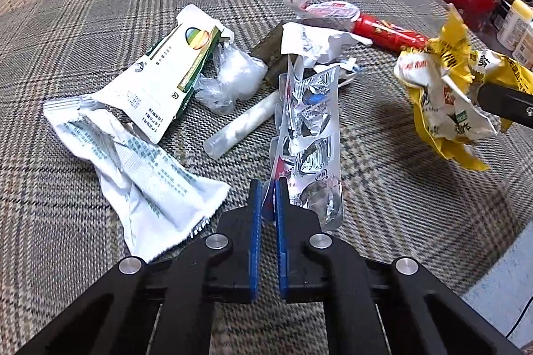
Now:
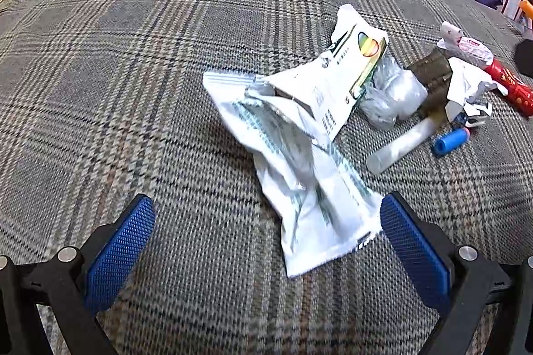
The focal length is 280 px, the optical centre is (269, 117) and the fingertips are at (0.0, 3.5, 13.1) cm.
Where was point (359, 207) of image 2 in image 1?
[187, 194]
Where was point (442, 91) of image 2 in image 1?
[285, 60]
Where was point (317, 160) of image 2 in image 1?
[122, 156]
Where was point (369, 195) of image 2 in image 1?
[194, 180]
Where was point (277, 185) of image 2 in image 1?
[113, 187]
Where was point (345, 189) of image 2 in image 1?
[165, 179]
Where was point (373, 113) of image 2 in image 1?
[209, 101]
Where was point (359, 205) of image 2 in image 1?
[187, 192]
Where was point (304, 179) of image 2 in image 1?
[126, 176]
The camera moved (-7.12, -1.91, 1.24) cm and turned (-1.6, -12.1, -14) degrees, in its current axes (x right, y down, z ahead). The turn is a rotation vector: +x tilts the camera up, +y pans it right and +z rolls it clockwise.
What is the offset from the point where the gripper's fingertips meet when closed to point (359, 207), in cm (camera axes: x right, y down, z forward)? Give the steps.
Match in image 1: (187, 194)
Lens distortion: too large to triangulate
Depth by eye ~ 13.8 cm
Right of the camera ~ 4.8 cm
Down from the camera ~ 4.8 cm
From the fingertips = (right, down, depth) - fingertips = (4.8, 4.8, 13.8) - (0.0, 3.5, 13.1) = (4.8, 1.3, 0.7) cm
Between the fingers? maybe
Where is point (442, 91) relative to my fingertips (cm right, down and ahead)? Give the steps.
Match in image 1: (285, 60)
Lens distortion: too large to triangulate
Depth by eye ~ 19.7 cm
Right of the camera ~ 14.2 cm
Down from the camera ~ -2.2 cm
From the fingertips = (right, down, depth) - fingertips = (14.2, -2.2, 19.7) - (0.0, 3.5, 13.1) = (14.2, -5.7, 6.6) cm
Between the fingers? no
